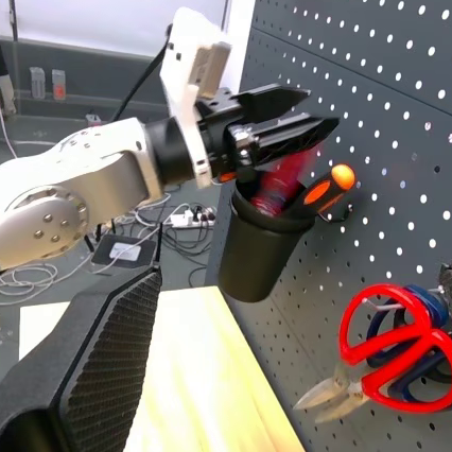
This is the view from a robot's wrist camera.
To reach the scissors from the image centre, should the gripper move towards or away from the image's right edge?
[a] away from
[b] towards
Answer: b
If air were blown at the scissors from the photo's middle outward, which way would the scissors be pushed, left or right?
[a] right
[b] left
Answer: a
